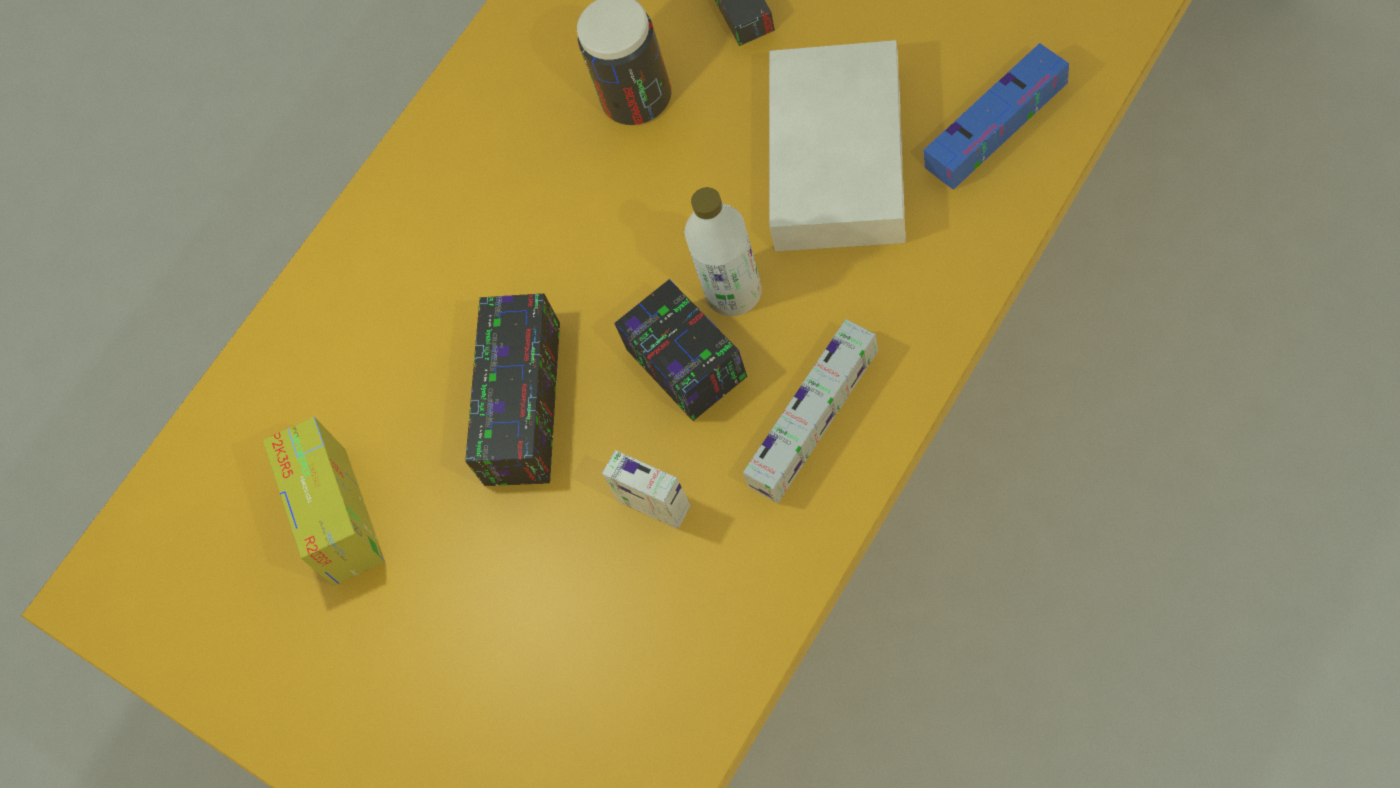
How far away does the spot at pixel (474,5) sit from the point where this was shot (m)?
Answer: About 2.79 m
What's the distance to the spot at pixel (891,232) from the camera position (m)?
Answer: About 1.73 m
How far off is the box at pixel (646,489) from whoever took this picture (m)?
Answer: About 1.59 m
Judging from the image, how far is the box at pixel (646,489) from the bottle at pixel (722,254) (m)?
Answer: About 0.25 m
Determine whether the spot at pixel (1278,97) is positioned farther from the camera than the bottle at pixel (722,254).
Answer: Yes
Please determine how far apart the spot at pixel (631,732) and the spot at pixel (891,232) are. (in m)
Answer: About 0.60 m
what depth is the spot at pixel (793,90) at
(in m)
Answer: About 1.79 m
What's the camera depth reading for the spot at pixel (360,550) (m)?
Answer: About 1.65 m
